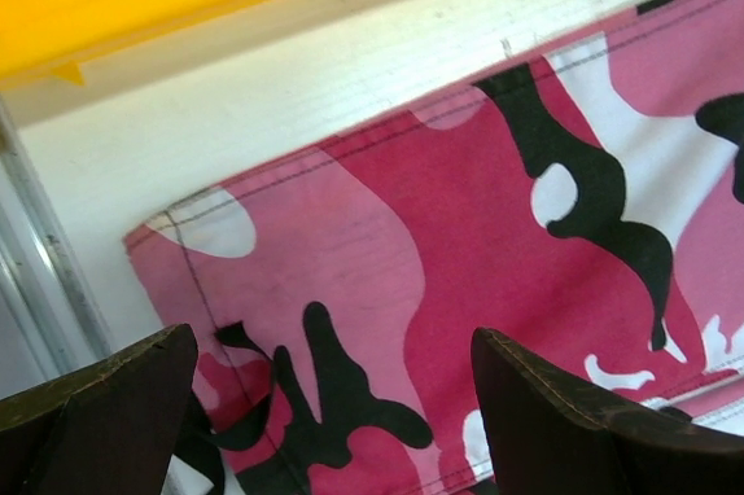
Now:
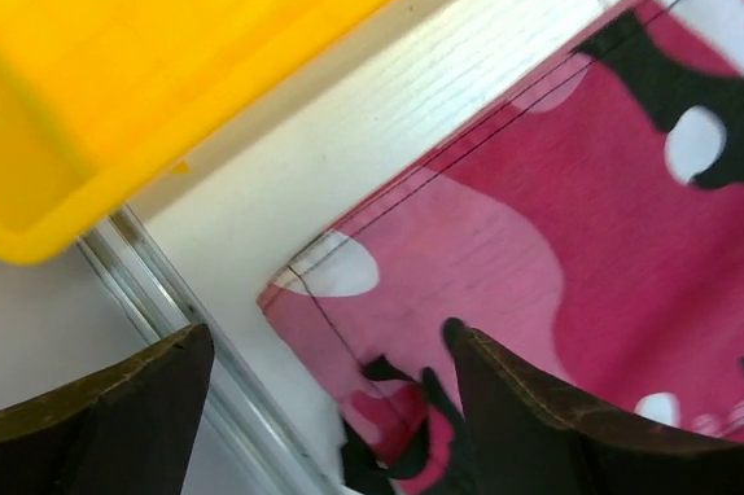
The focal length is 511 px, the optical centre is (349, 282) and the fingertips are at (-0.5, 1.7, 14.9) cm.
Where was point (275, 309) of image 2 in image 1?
[141, 250]
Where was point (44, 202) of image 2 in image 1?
out of view
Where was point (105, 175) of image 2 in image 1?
out of view
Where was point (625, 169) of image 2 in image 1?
[496, 200]
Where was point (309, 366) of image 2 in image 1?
[162, 316]
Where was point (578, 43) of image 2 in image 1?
[479, 79]
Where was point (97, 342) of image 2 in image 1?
out of view
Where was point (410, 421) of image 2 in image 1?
[252, 395]
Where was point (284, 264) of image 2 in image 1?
[163, 209]
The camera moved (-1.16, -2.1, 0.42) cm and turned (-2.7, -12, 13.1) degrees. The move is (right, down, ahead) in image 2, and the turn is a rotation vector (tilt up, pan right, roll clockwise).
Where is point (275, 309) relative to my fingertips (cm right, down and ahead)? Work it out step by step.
Match in image 1: (141, 250)
Lens distortion: small
Without the rotation = (141, 250) rotated by (2.7, 12, -13.1) degrees = (252, 262)
Disparity in y = 262 - 309 = -47 px
Pixels from centre = 262 - 282 = -20 px
Depth = (focal length · move down - pixels from centre · move ahead) / disparity = (511 · (-2.1) - (-20) · 0.42) / (-47) = (-1073.1 - (-8.4)) / (-47) = -1064.7 / (-47) = 22.7 cm
Right of the camera = (x - centre x) · depth / focal length = (275 - 349) · 22.7 / 511 = -3.3 cm
Down from the camera = (y - centre y) · depth / focal length = (309 - 282) · 22.7 / 511 = 1.2 cm
Offset = (right, down, depth) - fingertips = (-3.3, 1.2, 22.7) - (-0.5, 1.7, 14.9) = (-2.8, -0.5, 7.8) cm
If I closed now, would that point be between the fingertips? no
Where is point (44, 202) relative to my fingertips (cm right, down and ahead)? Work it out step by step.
Match in image 1: out of view, so can't triangulate
Depth by eye ≈ 20.0 cm
Right of the camera ≈ -12.1 cm
Down from the camera ≈ -3.2 cm
Offset = (right, down, depth) - fingertips = (-12.1, -3.2, 20.0) - (-0.5, 1.7, 14.9) = (-11.6, -4.9, 5.1) cm
If I closed now, would that point be between the fingertips? no
